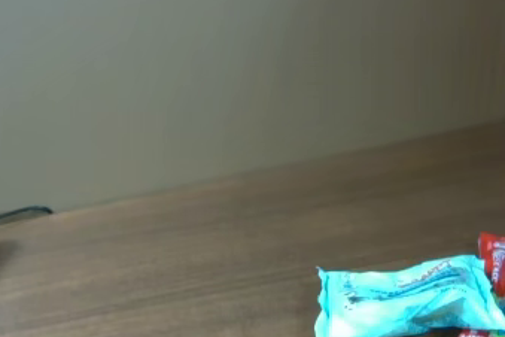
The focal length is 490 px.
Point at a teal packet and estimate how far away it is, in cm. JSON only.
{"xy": [383, 306], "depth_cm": 33.1}
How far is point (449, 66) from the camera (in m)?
0.633
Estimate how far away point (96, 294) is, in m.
0.451
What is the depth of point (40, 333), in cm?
41.1
